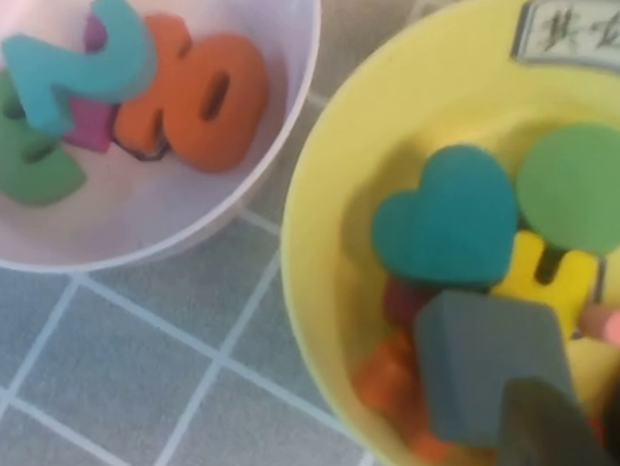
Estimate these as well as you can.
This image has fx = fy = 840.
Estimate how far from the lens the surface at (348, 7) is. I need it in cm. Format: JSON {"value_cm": 25.1}
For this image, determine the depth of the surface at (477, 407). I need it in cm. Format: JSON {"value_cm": 18.4}
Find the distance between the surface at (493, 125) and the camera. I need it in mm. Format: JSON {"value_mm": 235}
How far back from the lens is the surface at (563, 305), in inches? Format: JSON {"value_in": 8.4}
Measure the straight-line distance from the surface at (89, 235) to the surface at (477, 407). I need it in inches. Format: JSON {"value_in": 4.7}
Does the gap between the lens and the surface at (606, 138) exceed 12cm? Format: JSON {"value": true}
